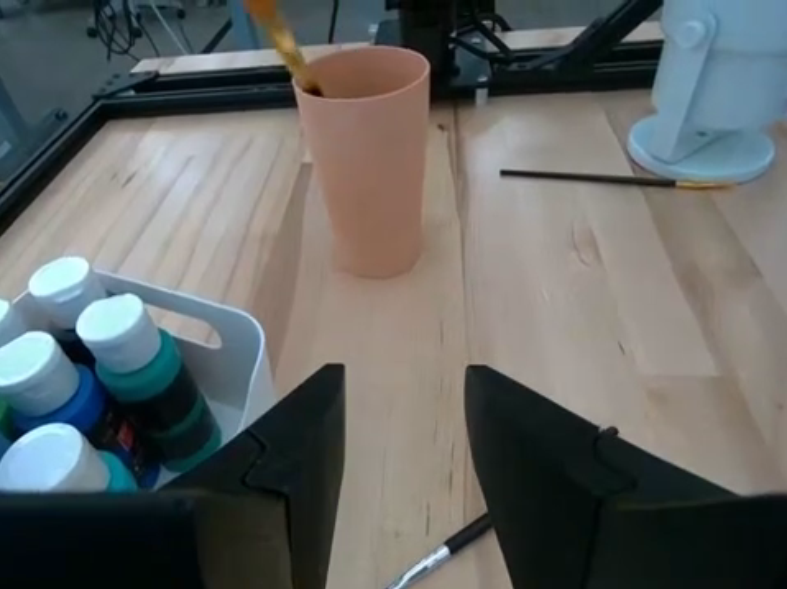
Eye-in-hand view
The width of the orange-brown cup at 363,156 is 6.5 centimeters.
